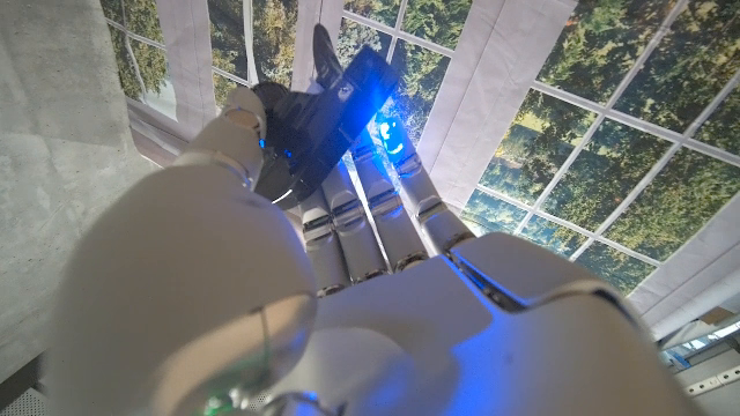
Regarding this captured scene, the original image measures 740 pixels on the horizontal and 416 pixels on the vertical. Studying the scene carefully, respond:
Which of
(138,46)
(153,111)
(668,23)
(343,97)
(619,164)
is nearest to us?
(343,97)

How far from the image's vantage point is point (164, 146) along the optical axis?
2.821 ft

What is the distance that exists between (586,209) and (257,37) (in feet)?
2.595

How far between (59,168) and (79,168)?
4.8 centimetres

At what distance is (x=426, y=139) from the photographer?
1.859ft

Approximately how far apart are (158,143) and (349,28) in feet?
2.469

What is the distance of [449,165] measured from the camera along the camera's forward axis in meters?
0.574

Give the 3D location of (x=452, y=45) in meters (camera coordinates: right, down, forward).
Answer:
(0.164, -0.287, 0.479)

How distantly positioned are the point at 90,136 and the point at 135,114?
14.1 cm

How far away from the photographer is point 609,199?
0.503 metres

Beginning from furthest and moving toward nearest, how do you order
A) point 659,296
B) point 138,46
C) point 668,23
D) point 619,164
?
1. point 138,46
2. point 659,296
3. point 619,164
4. point 668,23

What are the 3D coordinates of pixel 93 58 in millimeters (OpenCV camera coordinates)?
(-795, -420, 759)

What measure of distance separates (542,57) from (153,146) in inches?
43.83

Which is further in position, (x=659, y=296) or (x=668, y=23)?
(x=659, y=296)

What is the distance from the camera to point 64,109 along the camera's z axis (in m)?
0.743

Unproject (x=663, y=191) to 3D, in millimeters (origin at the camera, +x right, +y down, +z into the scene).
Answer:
(543, -38, 471)

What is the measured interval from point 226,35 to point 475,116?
602 millimetres

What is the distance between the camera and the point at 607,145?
470 mm

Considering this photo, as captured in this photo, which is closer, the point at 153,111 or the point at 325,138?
the point at 325,138

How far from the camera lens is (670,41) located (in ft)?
1.291

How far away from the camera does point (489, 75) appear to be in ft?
1.578

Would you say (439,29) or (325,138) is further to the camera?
(439,29)

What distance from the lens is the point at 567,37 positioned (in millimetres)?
428
